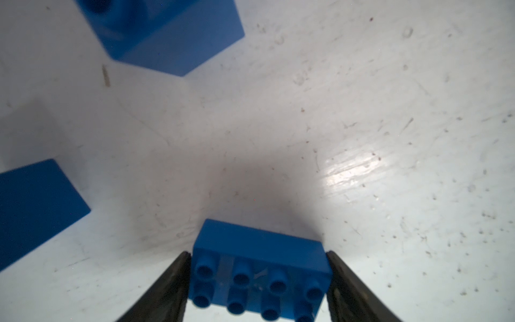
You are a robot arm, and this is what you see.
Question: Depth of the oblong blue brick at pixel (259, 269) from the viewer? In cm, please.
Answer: Around 8.1 cm

